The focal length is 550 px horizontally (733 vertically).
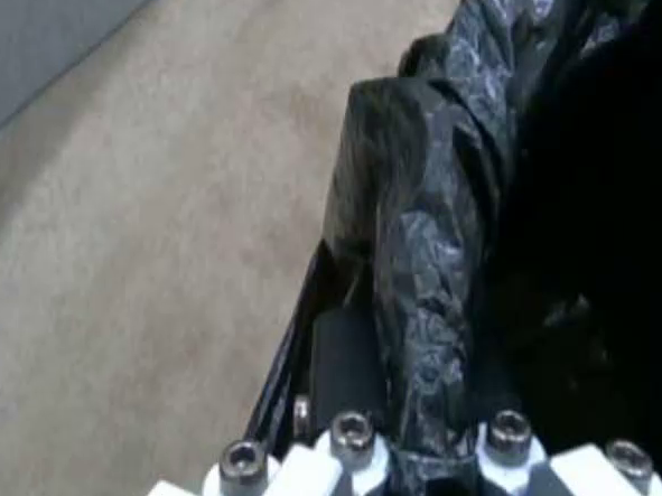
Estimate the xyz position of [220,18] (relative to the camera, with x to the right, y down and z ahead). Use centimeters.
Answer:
(-14.3, -22.2, 72.7)

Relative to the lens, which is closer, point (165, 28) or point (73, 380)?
point (73, 380)

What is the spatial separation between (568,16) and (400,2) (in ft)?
2.213

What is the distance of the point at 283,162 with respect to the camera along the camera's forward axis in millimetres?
620

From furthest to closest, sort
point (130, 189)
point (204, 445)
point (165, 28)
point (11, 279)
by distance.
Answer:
point (165, 28) → point (130, 189) → point (11, 279) → point (204, 445)

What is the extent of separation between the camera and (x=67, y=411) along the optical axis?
46.9 centimetres

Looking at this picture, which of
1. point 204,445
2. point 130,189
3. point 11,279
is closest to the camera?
point 204,445

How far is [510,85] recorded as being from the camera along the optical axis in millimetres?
130

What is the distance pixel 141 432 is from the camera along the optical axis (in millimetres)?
465

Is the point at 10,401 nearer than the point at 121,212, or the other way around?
the point at 10,401

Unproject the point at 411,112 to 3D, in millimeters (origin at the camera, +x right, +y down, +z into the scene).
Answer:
(18, -22, 122)

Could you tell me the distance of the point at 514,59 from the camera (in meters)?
0.132

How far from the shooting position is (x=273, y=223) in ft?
1.907

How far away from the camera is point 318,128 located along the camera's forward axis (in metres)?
0.651

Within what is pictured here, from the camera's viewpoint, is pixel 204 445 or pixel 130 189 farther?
pixel 130 189

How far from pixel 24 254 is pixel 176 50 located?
265mm

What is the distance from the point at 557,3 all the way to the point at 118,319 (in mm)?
467

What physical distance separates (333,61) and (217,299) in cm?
29.9

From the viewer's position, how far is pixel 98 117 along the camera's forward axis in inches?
24.81

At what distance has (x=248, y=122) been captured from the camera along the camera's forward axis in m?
0.645

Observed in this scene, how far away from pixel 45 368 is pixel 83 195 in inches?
6.01

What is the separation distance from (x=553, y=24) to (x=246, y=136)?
1.726 ft

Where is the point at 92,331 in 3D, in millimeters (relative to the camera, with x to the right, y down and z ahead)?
(-220, 59, 506)
